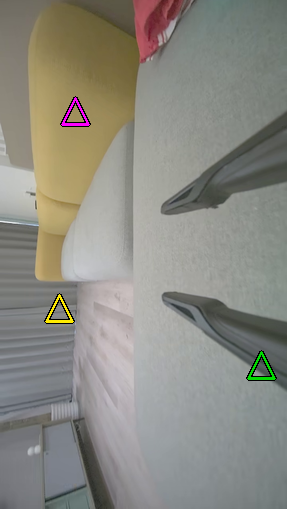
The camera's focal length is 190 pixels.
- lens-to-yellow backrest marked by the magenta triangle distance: 71.4 cm
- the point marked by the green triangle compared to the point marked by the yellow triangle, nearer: the point marked by the green triangle
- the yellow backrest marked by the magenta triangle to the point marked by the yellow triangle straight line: 314.3 cm
